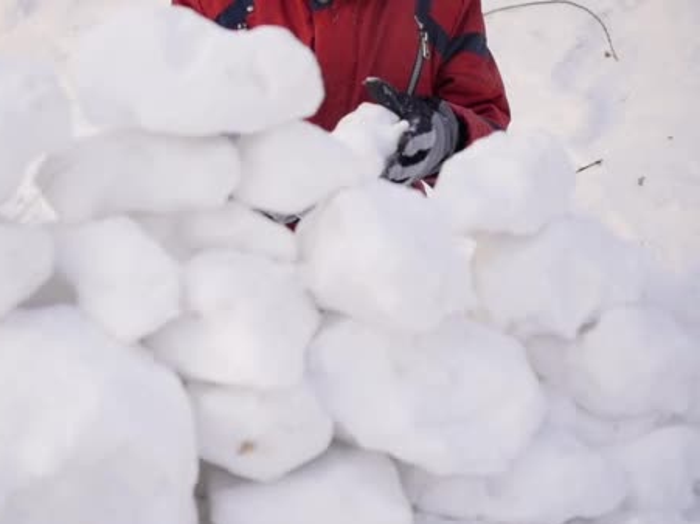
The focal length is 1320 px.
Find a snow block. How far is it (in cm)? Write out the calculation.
Position in the image: (193, 75)
Edge pixels: (75, 68), (320, 84)
Apparent size = √((320 − 75)² + (84 − 68)²) = 246 px
True size ≈ 35.3 cm
Distance from the camera = focal length × true size / apparent size = 1320 × 35.3 / 246 = 189.4 cm
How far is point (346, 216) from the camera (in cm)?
194.9
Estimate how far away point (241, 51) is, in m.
1.90
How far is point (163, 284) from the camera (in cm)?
185.5
